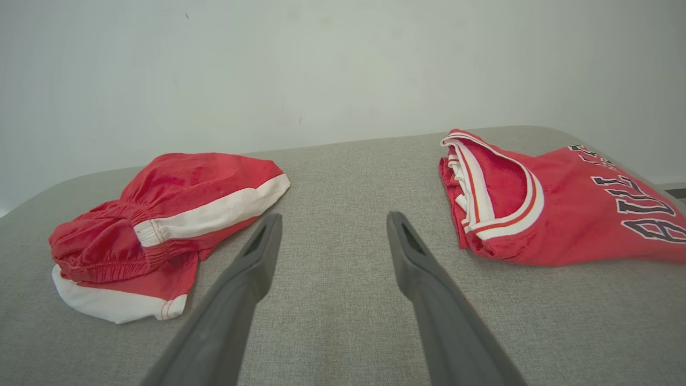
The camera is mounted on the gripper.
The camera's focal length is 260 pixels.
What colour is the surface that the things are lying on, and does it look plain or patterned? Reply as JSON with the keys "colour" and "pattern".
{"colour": "grey", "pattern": "plain"}
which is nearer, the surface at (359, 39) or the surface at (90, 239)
the surface at (90, 239)
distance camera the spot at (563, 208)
The spot at (563, 208) sits about 223 millimeters away.
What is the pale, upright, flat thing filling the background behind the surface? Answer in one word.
Wall
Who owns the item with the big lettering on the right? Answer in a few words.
Can't tell from the photo.
